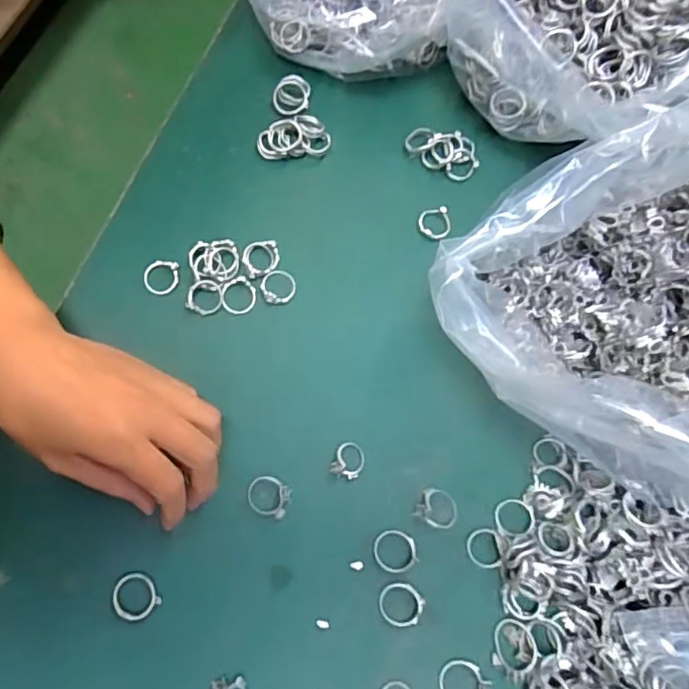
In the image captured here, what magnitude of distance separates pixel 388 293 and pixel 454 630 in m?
0.187

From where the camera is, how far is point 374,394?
1.180 feet

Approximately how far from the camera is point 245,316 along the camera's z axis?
354 millimetres

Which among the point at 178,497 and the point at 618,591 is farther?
the point at 618,591

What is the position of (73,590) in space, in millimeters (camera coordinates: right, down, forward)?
(-144, 129, 300)

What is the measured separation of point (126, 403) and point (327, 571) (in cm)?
14.8

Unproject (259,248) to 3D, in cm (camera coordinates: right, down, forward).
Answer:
(-5.5, -6.1, 36.2)

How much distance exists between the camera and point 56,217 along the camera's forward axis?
1.066m

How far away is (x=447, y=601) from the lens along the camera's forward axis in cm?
34.1

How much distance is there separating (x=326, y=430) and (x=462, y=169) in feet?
0.647

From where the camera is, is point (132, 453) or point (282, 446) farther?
point (282, 446)

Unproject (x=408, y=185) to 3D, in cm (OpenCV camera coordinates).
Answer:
(4.0, -10.8, 39.9)

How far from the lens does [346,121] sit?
40.3cm

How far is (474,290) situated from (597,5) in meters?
0.215

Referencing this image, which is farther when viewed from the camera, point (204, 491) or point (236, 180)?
point (236, 180)

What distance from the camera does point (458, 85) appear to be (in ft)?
1.377

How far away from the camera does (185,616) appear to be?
0.310 metres

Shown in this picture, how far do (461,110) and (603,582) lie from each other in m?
0.300

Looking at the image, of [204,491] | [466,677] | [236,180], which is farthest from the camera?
[236,180]

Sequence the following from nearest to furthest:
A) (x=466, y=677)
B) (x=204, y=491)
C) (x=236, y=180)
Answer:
1. (x=204, y=491)
2. (x=466, y=677)
3. (x=236, y=180)

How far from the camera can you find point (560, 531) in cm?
35.4

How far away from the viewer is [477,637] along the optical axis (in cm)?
34.1

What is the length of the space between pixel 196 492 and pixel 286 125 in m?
0.238
